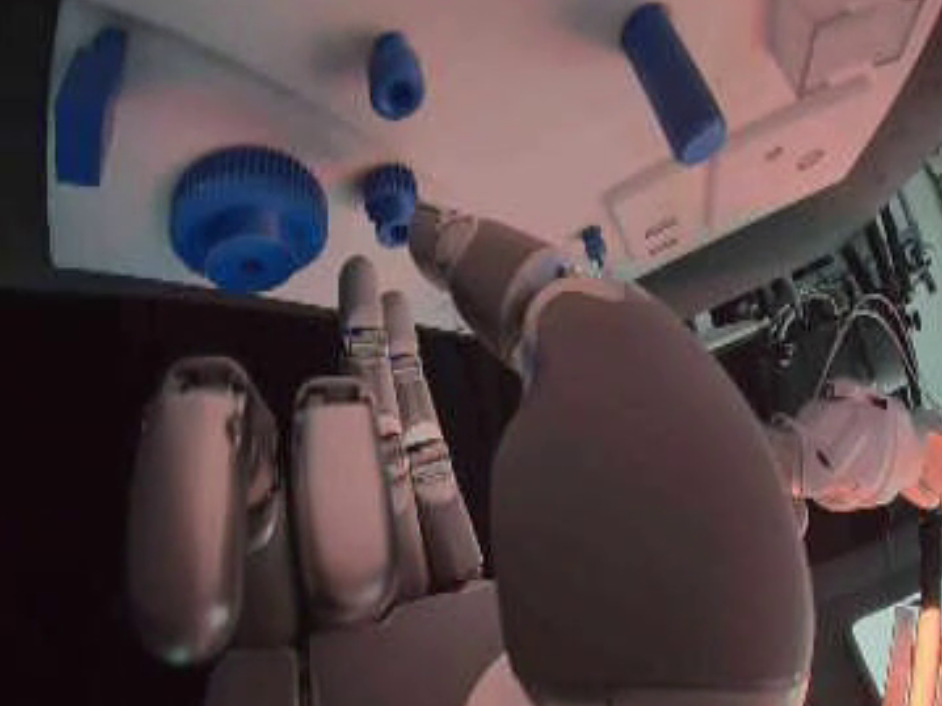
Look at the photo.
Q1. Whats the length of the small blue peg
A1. roughly 1.8 centimeters

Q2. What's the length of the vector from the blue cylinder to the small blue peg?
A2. roughly 7.0 centimeters

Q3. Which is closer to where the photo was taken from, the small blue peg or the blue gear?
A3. the small blue peg

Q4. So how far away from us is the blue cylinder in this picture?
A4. roughly 7.2 centimeters

